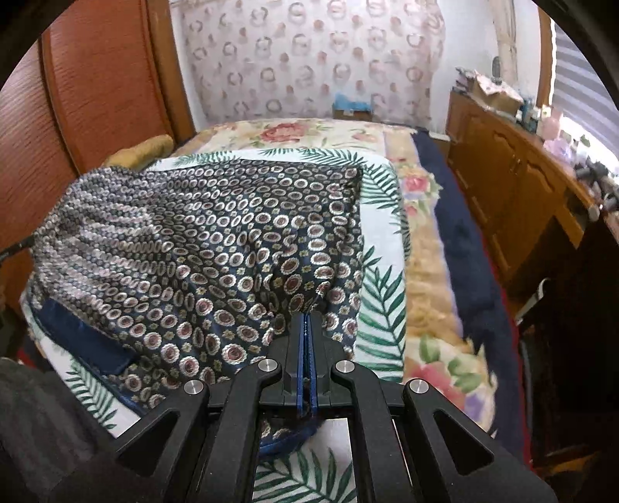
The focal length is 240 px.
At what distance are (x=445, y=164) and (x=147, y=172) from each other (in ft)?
3.694

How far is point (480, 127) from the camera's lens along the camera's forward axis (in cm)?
108.3

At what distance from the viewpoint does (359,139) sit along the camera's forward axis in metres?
1.092

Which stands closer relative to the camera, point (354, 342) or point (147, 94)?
point (354, 342)

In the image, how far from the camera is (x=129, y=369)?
0.473 ft

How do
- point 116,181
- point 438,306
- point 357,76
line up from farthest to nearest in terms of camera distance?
point 357,76 > point 438,306 > point 116,181

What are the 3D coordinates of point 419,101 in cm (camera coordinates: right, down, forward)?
(100.9, -133.8, 155.9)

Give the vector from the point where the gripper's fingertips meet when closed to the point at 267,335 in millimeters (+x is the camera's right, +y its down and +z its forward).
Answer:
(-28, 22, 37)

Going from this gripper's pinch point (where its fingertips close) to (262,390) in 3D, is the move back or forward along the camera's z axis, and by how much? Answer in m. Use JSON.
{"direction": "back", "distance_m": 0.061}

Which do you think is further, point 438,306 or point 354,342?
point 438,306

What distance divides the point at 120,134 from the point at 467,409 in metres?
1.641

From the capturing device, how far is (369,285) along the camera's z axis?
0.651ft

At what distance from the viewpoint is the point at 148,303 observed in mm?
186

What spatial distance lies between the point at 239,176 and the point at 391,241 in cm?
21.8

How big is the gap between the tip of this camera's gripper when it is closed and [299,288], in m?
0.051

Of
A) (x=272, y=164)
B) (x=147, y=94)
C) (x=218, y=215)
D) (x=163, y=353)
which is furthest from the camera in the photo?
(x=147, y=94)

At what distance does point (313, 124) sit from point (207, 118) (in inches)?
56.56

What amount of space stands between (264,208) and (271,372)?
0.644 feet

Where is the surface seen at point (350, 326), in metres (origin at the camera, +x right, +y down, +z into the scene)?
(0.033, 0.050, 0.161)

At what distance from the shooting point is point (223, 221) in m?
0.259

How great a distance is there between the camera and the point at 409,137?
1110 mm

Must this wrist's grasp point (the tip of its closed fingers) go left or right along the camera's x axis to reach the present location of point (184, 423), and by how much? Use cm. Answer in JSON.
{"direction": "left", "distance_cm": 3.4}

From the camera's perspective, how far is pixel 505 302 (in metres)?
0.424

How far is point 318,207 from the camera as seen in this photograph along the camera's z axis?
24.1 cm

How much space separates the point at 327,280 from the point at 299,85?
2.145 metres

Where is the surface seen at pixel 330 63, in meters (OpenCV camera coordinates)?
(0.232, -1.618, 1.509)

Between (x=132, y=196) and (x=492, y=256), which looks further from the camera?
(x=492, y=256)
